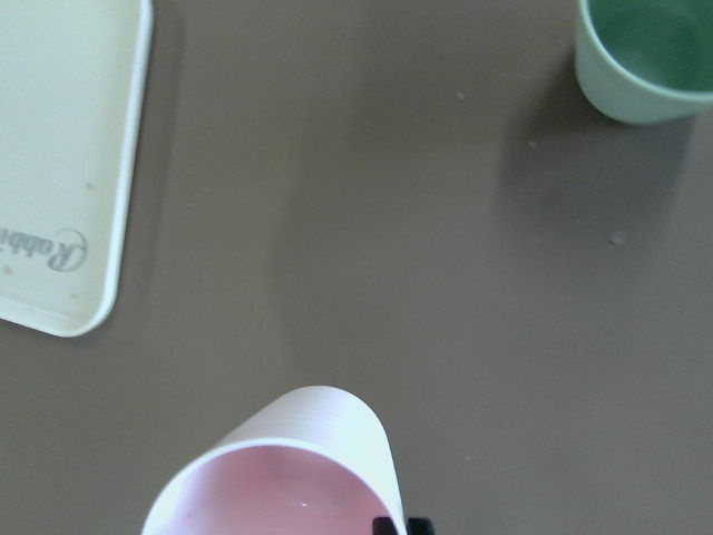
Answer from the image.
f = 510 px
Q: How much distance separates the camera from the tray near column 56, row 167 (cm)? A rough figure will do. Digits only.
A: 31
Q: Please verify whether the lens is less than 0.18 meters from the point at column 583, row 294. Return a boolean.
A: false
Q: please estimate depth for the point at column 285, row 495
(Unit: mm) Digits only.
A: 210
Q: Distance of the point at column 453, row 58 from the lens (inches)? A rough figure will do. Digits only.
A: 10
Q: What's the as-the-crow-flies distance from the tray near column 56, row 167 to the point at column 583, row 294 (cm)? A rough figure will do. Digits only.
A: 31
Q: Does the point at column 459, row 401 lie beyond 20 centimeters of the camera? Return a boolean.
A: true
